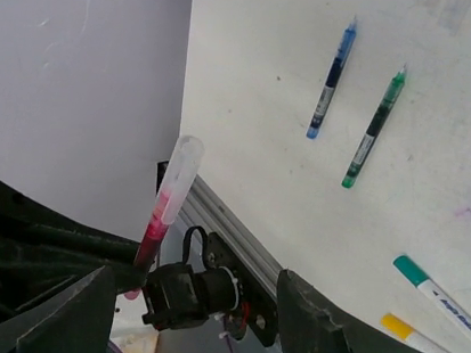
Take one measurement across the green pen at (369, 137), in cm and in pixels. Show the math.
Actual size ~ 11.7 cm
Opposite edges: (345, 187), (405, 67)
Size in pixels = sqrt((405 - 345)**2 + (187 - 67)**2) = 134 px
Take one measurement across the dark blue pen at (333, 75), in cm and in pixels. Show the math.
Actual size ~ 11.8 cm
Opposite edges: (310, 138), (355, 19)
Size in pixels = sqrt((355 - 310)**2 + (138 - 19)**2) = 127 px
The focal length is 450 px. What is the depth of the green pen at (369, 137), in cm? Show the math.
Depth = focal length * actual size / size in pixels = 450 * 11.7 / 134 = 39.3 cm
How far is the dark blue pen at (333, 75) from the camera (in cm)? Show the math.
Depth = focal length * actual size / size in pixels = 450 * 11.8 / 127 = 41.8 cm
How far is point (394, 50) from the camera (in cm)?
36.3
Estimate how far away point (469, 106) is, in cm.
31.5
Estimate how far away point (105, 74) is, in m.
0.731
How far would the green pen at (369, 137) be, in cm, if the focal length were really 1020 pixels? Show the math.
Depth = focal length * actual size / size in pixels = 1020 * 11.7 / 134 = 89.1 cm
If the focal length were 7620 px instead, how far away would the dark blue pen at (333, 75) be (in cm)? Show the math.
Depth = focal length * actual size / size in pixels = 7620 * 11.8 / 127 = 708.0 cm
